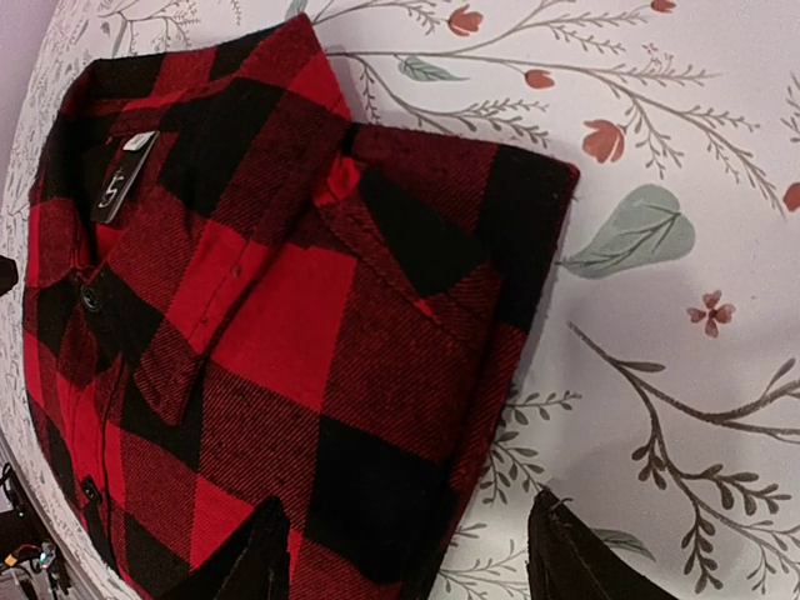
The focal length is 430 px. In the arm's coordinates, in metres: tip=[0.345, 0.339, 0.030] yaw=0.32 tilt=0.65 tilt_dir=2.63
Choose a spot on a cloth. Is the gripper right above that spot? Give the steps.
Cloth: at (295, 318)
Where the gripper would land: (407, 516)
Error right in the image ~ -0.025 m
Error up in the image ~ 0.048 m
Image right, in the arm's axes = (cos(yaw), sin(yaw)) = (cos(0.32), sin(0.32)) = (0.949, 0.315)
Image up, in the arm's axes = (-sin(yaw), cos(yaw)) = (-0.315, 0.949)
Move = error right * image right + error up * image up = -0.025 * (0.949, 0.315) + 0.048 * (-0.315, 0.949) = (-0.039, 0.038) m
Goal = tip + move = (0.345, 0.339) + (-0.039, 0.038) = (0.306, 0.377) m
Distance to move = sqrt((-0.039)**2 + 0.038**2) = 0.054 m
Lined up (within 0.02 m)? 0.054 >= 0.02, so no
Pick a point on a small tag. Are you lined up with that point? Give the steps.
Small tag: at (138, 146)
Where the gripper would land: (407, 516)
Error right in the image ~ -0.097 m
Error up in the image ~ 0.109 m
Image right, in the arm's axes = (cos(yaw), sin(yaw)) = (cos(0.32), sin(0.32)) = (0.949, 0.315)
Image up, in the arm's axes = (-sin(yaw), cos(yaw)) = (-0.315, 0.949)
Move = error right * image right + error up * image up = -0.097 * (0.949, 0.315) + 0.109 * (-0.315, 0.949) = (-0.126, 0.073) m
Goal = tip + move = (0.345, 0.339) + (-0.126, 0.073) = (0.219, 0.412) m
Distance to move = sqrt((-0.126)**2 + 0.073**2) = 0.146 m
Lined up (within 0.02 m)? 0.146 >= 0.02, so no
